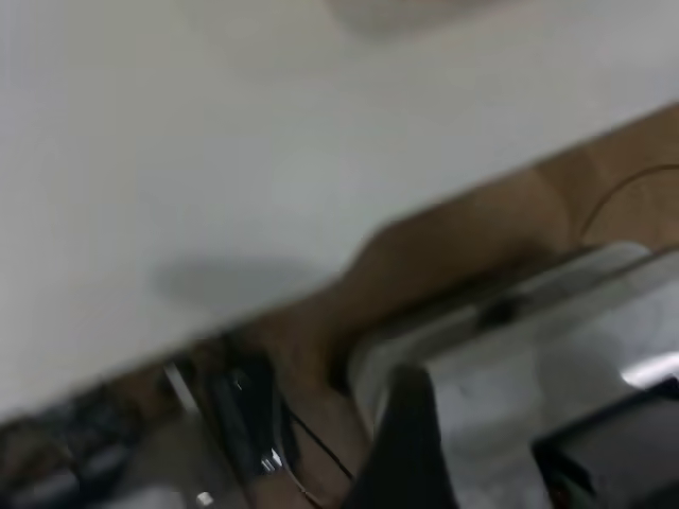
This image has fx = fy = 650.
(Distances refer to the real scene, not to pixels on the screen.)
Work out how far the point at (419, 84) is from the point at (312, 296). 17.8 cm
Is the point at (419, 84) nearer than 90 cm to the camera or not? yes
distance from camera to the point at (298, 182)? 47.5 cm
